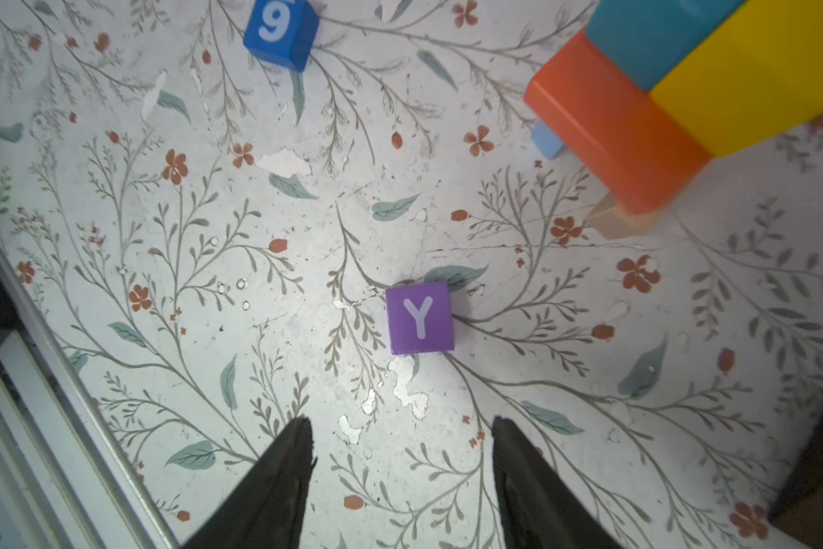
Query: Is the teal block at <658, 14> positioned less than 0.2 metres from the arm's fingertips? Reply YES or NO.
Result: YES
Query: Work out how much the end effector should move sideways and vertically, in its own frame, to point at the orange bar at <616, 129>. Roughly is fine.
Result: right by 0.07 metres and up by 0.07 metres
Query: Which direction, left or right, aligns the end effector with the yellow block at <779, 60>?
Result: right
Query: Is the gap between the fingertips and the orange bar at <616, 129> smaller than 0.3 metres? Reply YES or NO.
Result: YES
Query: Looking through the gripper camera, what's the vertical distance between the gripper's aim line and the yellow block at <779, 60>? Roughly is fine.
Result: up by 0.09 metres
